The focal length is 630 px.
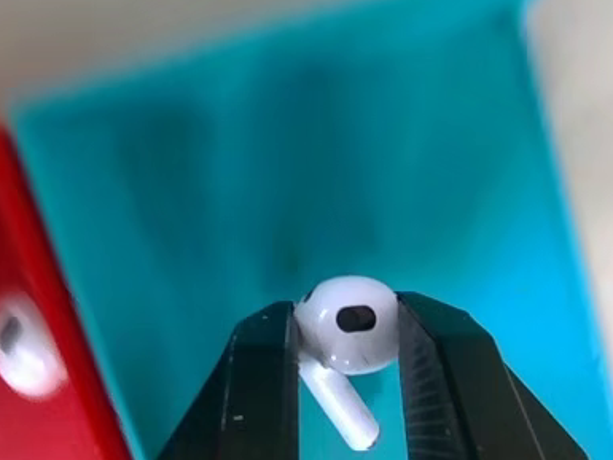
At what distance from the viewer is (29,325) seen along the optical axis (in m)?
0.113

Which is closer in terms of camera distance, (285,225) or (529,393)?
(529,393)

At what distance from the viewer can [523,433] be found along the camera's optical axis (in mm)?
64

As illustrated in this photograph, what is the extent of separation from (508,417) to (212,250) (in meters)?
0.065

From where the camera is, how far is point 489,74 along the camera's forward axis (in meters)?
0.114

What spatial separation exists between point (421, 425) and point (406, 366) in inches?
0.45

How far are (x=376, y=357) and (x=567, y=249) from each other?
1.73 inches

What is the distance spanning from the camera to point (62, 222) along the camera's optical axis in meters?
0.111

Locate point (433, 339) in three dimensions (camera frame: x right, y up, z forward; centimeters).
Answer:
(1.6, -1.3, 7.6)

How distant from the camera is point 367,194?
115 mm

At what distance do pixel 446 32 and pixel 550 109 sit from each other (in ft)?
0.077

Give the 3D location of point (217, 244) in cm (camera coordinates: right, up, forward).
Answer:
(-1.6, -0.3, 11.5)

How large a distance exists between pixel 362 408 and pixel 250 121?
5.4 cm

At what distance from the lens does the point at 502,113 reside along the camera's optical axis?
0.375ft

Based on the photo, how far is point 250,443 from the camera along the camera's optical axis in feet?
0.210

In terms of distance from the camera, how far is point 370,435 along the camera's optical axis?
10.2 cm

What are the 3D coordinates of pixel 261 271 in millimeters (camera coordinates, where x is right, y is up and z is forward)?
(-8, -8, 116)

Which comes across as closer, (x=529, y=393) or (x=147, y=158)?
(x=529, y=393)

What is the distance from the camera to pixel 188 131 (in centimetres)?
11.5

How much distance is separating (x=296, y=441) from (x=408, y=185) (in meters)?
0.060
